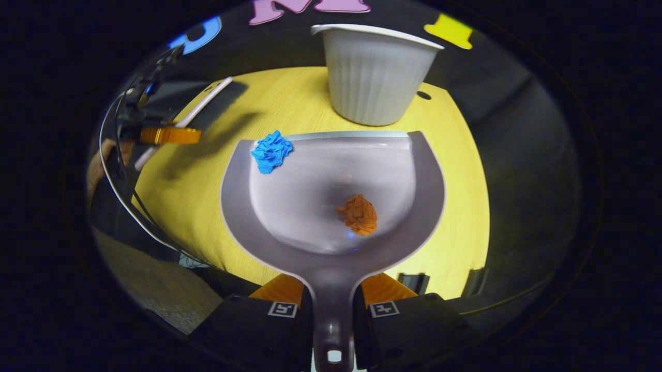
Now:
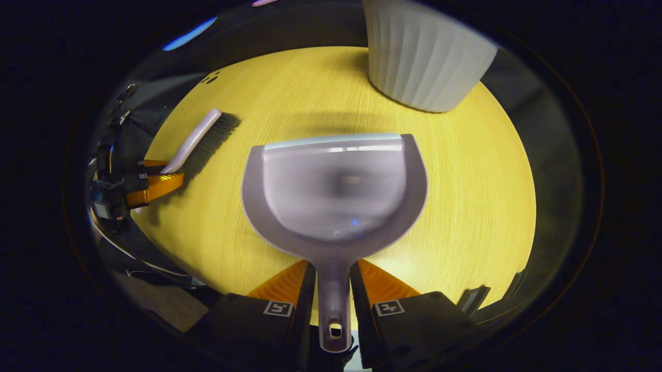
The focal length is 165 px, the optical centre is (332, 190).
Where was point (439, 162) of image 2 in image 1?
hidden
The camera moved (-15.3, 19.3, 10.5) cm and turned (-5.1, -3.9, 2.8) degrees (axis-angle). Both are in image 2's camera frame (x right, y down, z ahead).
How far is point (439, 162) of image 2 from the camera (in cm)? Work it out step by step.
In image 1: hidden, so can't triangulate
Estimated depth ≈ 19.9 cm
